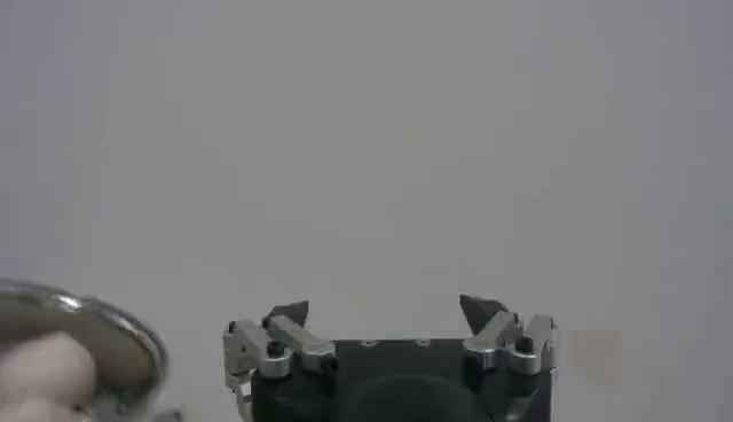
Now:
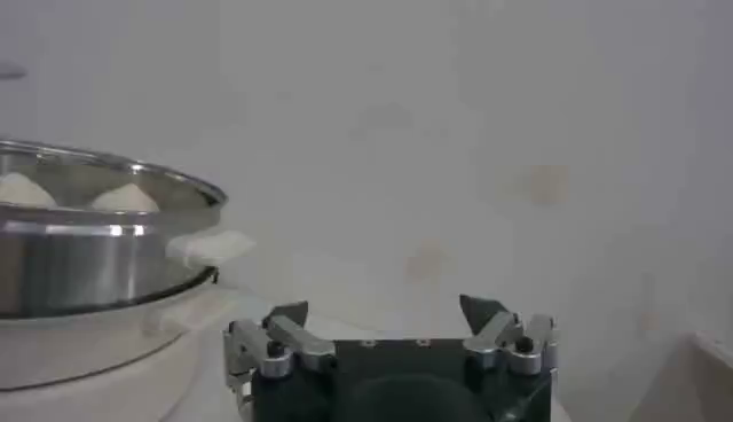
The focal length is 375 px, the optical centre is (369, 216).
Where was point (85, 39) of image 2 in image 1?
[111, 148]
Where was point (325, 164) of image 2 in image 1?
[340, 308]
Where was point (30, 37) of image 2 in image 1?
[63, 144]
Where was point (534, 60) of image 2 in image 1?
[608, 210]
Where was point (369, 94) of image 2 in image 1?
[399, 232]
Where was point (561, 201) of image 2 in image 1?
[654, 401]
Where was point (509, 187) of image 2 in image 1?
[575, 370]
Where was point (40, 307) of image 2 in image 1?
out of view
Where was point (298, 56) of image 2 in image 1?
[322, 182]
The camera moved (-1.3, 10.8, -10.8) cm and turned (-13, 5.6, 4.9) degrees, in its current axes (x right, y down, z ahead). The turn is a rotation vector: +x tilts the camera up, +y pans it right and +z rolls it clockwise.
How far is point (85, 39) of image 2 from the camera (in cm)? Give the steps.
Match in image 1: (111, 148)
Lens distortion: small
With the camera's turn undone = (111, 148) rotated by (13, -5.6, -4.9) degrees = (23, 73)
Shift in x = 23 - 85 = -62 px
Pixels from centre = 23 - 369 = -346 px
Depth = (focal length · move right - pixels from centre · move ahead) / shift = (375 · (-1.3) - (-346) · (-10.8)) / (-62) = (-487.5 - 3736.8) / (-62) = -4224.3 / (-62) = 68.1 cm
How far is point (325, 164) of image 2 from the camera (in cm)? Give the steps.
Match in image 1: (340, 308)
Lens distortion: small
With the camera's turn undone = (340, 308) rotated by (13, -5.6, -4.9) degrees = (308, 225)
Shift in y = 225 - 164 = 61 px
Pixels from centre = 225 - 216 = 9 px
Depth = (focal length · move down - pixels from centre · move ahead) / shift = (375 · 10.8 - 9 · (-10.8)) / 61 = (4050 - (-97.2)) / 61 = 4147.2 / 61 = 68.0 cm
